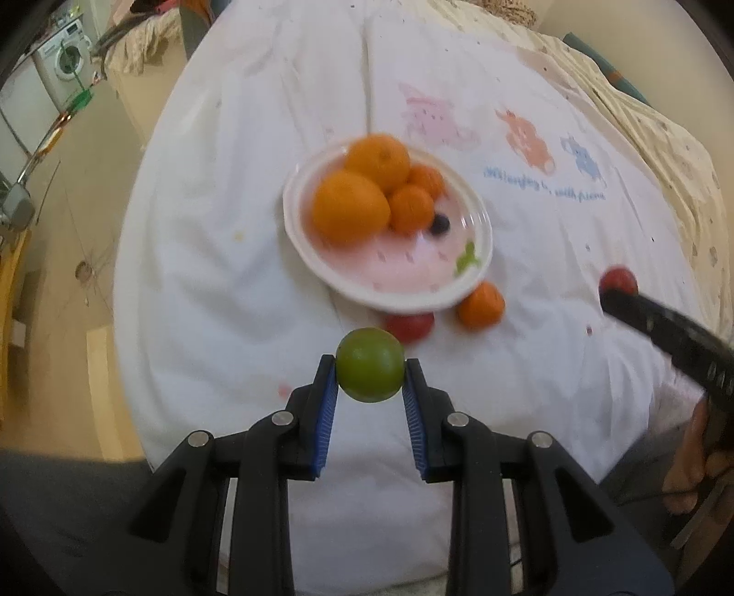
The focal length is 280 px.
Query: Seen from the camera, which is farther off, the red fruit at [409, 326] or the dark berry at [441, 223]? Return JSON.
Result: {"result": "dark berry"}
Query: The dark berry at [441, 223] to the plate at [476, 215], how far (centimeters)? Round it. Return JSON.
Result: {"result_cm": 4}
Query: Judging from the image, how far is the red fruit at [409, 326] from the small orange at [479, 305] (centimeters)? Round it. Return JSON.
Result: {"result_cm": 6}
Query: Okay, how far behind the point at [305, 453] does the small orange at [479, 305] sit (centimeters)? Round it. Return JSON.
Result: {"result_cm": 16}
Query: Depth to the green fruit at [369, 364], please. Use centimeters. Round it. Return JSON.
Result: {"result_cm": 11}
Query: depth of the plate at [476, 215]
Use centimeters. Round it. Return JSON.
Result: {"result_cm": 27}
